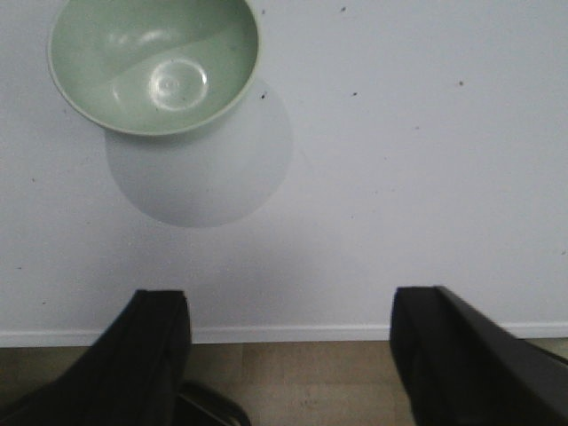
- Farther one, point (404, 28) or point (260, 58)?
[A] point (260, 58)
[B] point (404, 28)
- B
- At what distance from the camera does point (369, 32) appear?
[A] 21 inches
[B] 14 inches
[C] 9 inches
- B
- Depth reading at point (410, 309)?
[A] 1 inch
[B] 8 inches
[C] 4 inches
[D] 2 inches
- C
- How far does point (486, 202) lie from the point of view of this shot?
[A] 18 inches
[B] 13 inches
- B
